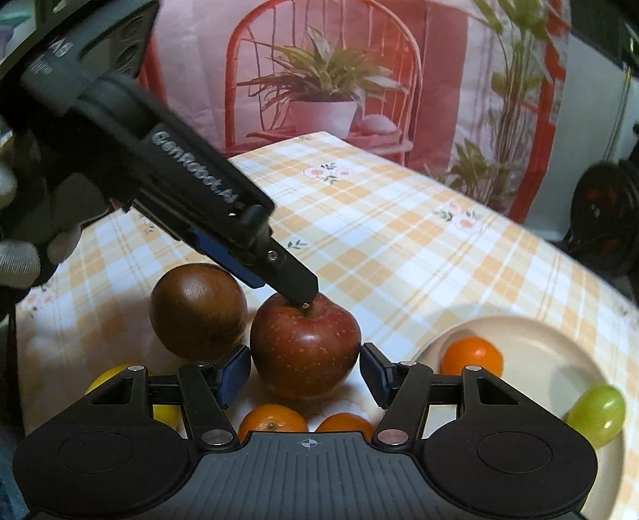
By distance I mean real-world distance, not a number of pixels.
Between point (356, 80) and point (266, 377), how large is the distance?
58.9cm

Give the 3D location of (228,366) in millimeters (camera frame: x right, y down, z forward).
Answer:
(-29, 32, 105)

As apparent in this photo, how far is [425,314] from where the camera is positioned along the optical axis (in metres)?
0.220

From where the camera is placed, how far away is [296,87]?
50.1 centimetres

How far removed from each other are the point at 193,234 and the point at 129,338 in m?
0.114

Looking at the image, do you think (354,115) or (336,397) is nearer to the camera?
(336,397)

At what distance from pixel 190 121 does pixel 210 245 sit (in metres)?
0.497

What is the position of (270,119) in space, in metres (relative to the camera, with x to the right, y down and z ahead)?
(-0.073, -0.328, 0.545)

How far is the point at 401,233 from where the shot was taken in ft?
0.962

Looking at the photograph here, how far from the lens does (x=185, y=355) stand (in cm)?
17.2

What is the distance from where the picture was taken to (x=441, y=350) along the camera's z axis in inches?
6.75

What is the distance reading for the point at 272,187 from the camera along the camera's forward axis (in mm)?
367

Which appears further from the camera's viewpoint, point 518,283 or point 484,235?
point 484,235

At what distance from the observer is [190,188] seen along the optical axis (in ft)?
0.284

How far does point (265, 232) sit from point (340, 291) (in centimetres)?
12.8

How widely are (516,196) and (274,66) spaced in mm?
762

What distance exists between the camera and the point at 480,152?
626 millimetres

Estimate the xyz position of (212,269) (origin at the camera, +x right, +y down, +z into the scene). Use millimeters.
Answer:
(-60, -7, 183)

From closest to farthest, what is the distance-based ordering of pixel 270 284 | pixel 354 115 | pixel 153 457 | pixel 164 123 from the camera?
pixel 153 457 < pixel 164 123 < pixel 270 284 < pixel 354 115

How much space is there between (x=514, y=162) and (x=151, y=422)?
3.044 ft

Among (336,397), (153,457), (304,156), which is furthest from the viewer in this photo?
(304,156)

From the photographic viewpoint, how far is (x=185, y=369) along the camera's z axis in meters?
0.089

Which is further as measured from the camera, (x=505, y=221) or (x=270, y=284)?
(x=505, y=221)
